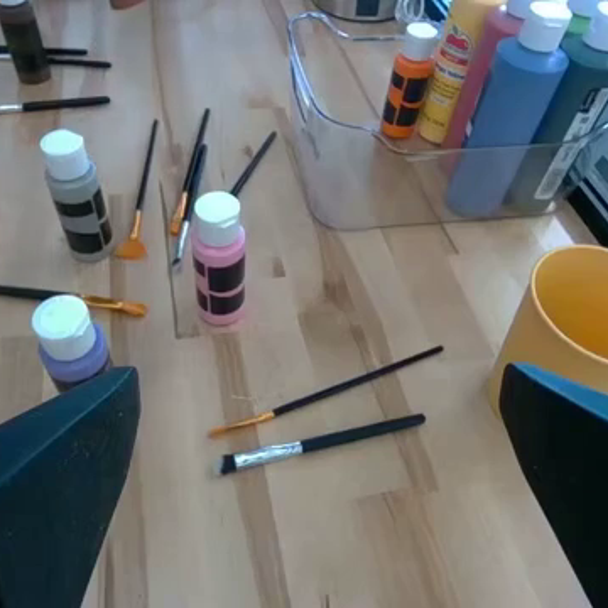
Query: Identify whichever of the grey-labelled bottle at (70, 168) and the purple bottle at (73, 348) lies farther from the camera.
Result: The grey-labelled bottle.
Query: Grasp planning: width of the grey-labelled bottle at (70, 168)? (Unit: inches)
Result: Roughly 1.2 inches.
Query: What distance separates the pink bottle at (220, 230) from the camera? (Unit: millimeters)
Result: Roughly 317 millimeters.
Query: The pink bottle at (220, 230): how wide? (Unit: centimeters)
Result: Roughly 3.1 centimeters.
